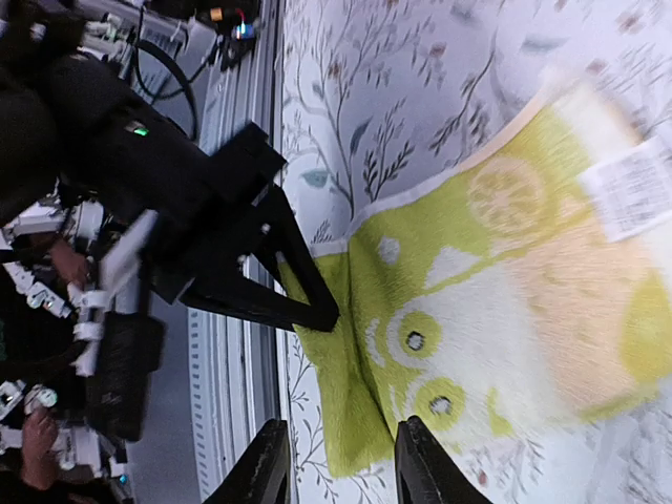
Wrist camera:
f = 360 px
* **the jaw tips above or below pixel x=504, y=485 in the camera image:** above
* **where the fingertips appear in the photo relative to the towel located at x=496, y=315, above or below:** below
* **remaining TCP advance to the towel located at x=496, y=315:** 0.066 m
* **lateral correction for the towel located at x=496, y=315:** right
